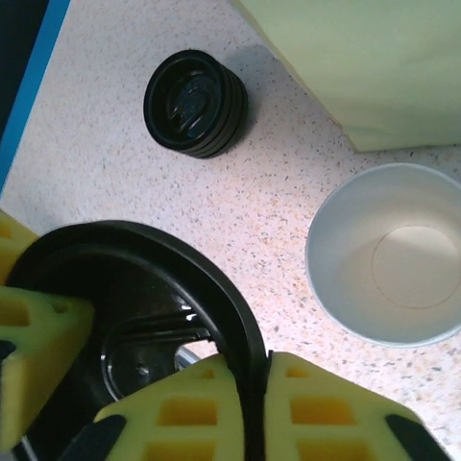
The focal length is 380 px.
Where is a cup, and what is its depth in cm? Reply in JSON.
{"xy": [403, 254], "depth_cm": 27.5}
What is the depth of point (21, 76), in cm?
61.5
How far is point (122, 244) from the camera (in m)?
0.092
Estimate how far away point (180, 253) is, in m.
0.087
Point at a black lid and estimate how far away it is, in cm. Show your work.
Position in the image: (194, 98)
Opposite edges: (148, 86), (243, 121)
Apparent span = √((243 − 148)² + (121 − 86)²) = 101 px
Physical span ≈ 9.6 cm
Depth = focal length × physical span ÷ apparent span = 380 × 9.6 ÷ 101 = 36.1 cm
